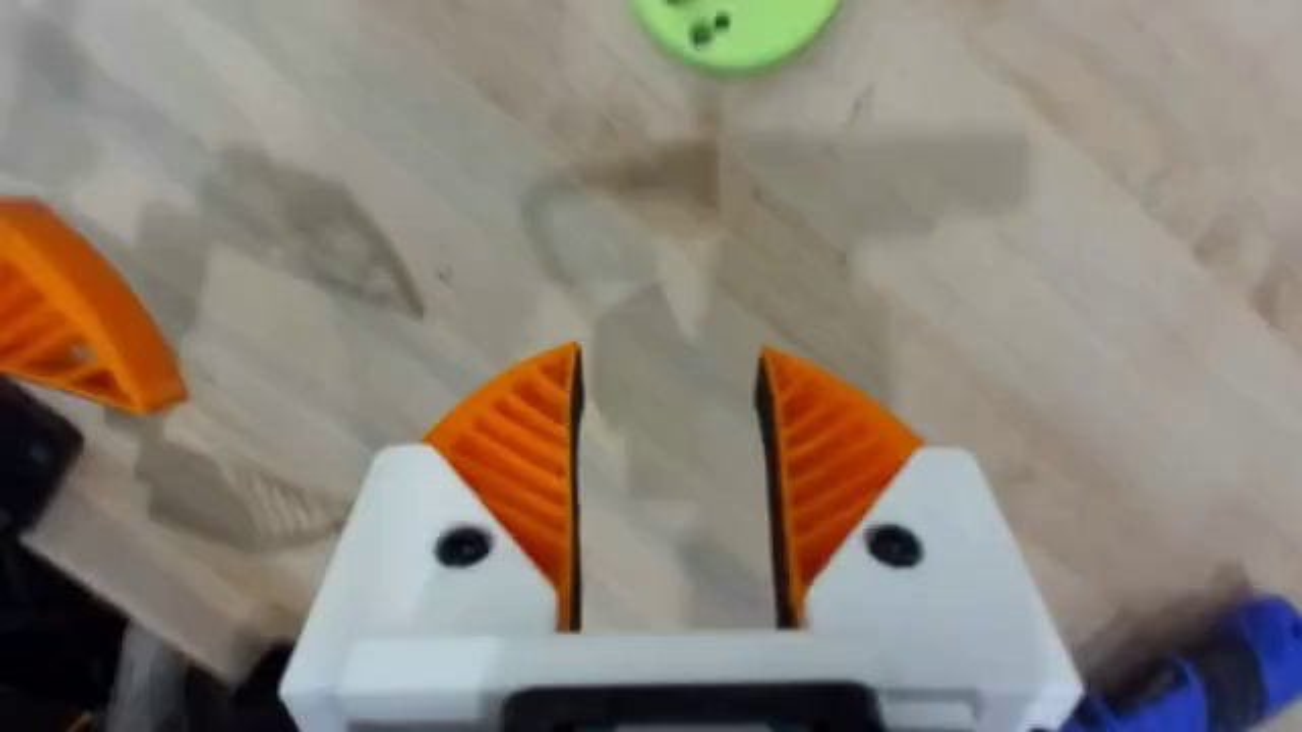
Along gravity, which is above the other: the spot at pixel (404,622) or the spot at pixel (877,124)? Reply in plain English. The spot at pixel (404,622) is higher.
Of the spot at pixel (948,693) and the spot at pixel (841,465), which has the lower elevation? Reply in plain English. The spot at pixel (841,465) is lower.
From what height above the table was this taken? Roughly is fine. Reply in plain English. It's 33 centimeters up.
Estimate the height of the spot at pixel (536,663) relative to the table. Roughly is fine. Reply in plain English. It's 26 centimeters up.
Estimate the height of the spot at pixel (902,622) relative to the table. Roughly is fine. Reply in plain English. It's 26 centimeters up.
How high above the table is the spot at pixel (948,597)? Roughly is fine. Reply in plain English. It's 25 centimeters up.
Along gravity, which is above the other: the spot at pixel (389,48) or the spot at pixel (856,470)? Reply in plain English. It's the spot at pixel (856,470).
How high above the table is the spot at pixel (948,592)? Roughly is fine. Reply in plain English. It's 25 centimeters up.
